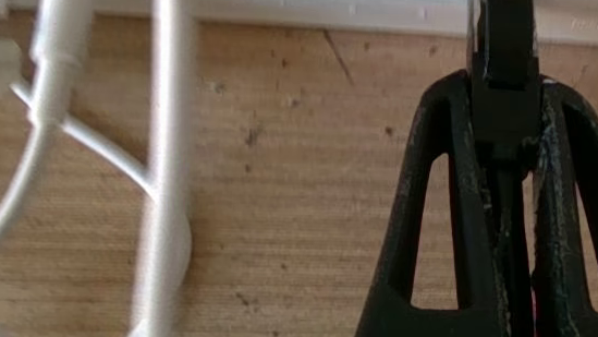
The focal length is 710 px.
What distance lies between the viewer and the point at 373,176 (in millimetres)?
150

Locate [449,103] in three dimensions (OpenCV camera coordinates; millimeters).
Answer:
(25, -11, 113)

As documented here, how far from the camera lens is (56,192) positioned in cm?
15.5

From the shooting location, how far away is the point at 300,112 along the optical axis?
154 millimetres

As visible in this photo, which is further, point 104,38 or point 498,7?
point 104,38

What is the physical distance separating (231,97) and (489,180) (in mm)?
67

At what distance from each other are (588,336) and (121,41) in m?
0.120

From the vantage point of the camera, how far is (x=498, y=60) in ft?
0.372

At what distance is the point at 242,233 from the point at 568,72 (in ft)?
0.265

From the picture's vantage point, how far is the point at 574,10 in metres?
0.138

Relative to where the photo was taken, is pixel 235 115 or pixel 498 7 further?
pixel 235 115

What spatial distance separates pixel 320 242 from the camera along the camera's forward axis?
148 millimetres

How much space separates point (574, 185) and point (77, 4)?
96mm

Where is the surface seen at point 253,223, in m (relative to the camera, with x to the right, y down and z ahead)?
(-0.008, 0.011, 0.150)

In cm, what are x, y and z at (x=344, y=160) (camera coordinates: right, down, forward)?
(1.0, -0.1, 15.1)

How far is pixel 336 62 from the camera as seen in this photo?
0.156m

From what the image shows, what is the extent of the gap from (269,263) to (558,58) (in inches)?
3.11

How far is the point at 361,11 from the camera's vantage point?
15.0 cm

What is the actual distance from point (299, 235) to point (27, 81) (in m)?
0.065

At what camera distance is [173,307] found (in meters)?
0.147
